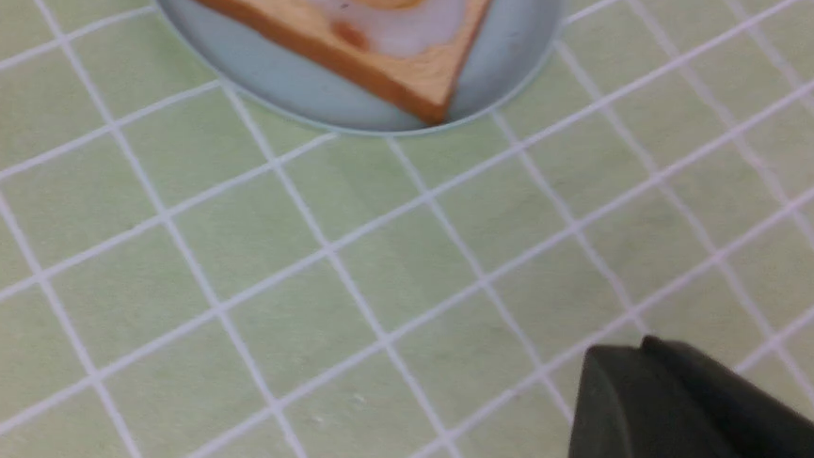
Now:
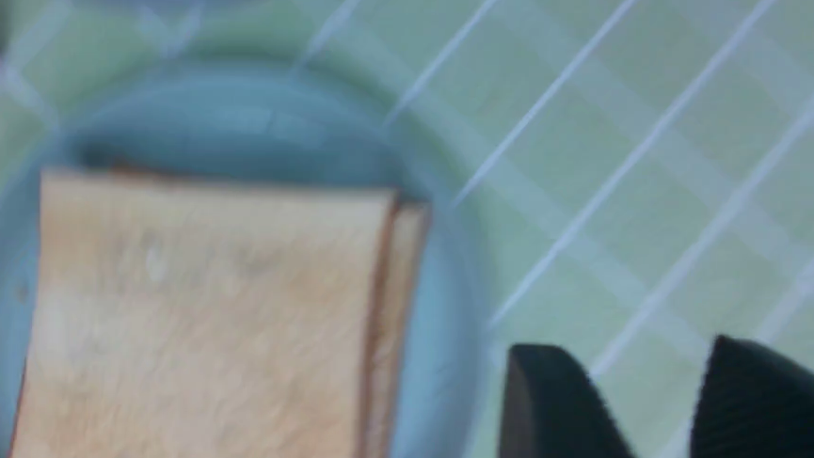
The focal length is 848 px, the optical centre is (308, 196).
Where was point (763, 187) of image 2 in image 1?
[700, 65]
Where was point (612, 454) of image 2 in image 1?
on the gripper
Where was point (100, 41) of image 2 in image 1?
out of view
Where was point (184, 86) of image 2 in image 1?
out of view
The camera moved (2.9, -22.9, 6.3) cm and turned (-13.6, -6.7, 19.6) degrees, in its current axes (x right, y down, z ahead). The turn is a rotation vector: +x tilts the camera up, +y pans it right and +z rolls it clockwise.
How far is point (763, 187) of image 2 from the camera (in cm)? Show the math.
In image 1: (700, 65)
Lens distortion: small
With the camera's turn undone = (700, 65) rotated by (13.6, 6.7, -19.6) degrees = (753, -333)
Parallax in y = -333 − 187 = -520 px
Pixels from centre = -333 − 196 = -529 px
Depth = (focal length × move down − pixels from centre × move ahead) / parallax = (848 × (-22.9) − (-529) × 6.3) / (-520) = (-19419.2 − (-3332.7)) / (-520) = -16086.5 / (-520) = 30.9 cm
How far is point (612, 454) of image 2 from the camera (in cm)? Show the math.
In image 1: it moves with the camera, so can't triangulate
Depth by eye ≈ 9.3 cm
